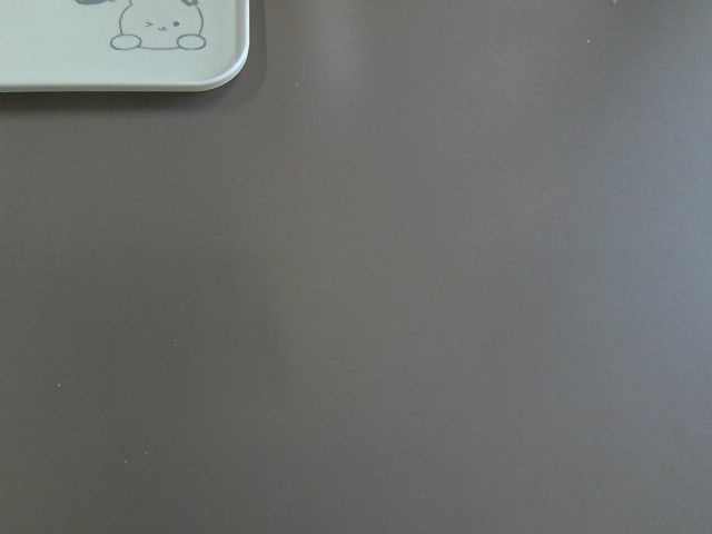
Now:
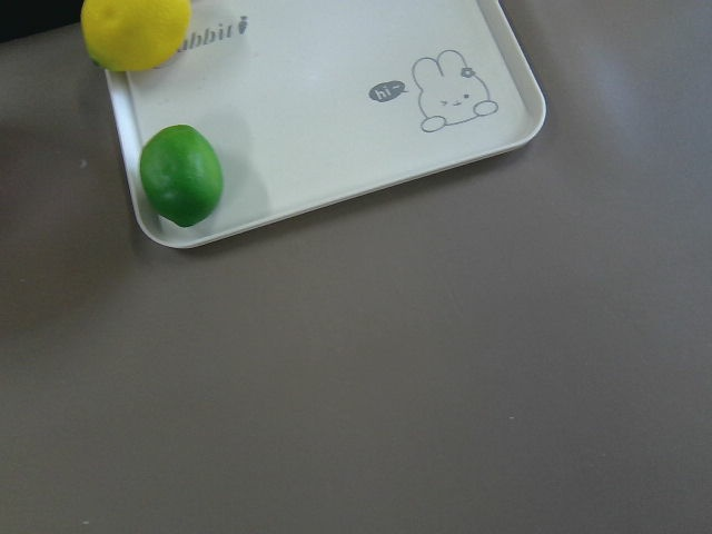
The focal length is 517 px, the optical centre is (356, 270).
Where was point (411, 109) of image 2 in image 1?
[108, 20]
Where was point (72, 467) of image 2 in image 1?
out of view
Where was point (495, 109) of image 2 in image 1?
[201, 46]
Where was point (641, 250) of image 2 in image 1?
[295, 238]
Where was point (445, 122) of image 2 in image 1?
[139, 44]
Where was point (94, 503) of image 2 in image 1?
out of view
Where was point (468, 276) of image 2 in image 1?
[88, 215]
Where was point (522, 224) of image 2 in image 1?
[175, 174]
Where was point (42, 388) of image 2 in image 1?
out of view
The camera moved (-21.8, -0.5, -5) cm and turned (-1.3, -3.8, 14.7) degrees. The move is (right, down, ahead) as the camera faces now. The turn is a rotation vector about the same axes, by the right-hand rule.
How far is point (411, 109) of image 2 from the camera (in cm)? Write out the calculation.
Match in image 1: (108, 20)
Lens distortion: small
Without the rotation = (108, 20) rotated by (1.3, 3.8, -14.7) degrees = (92, 79)
Parallax in x = 92 − 411 = -319 px
Pixels from centre = 92 − 356 = -264 px
Depth = (focal length × move right − pixels from centre × move ahead) / parallax = (517 × (-21.8) − (-264) × (-5)) / (-319) = (-11270.6 − 1320) / (-319) = -12590.6 / (-319) = 39.5 cm
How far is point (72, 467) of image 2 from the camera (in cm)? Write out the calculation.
Match in image 1: out of view, so can't triangulate
Depth ≈ 34.2 cm
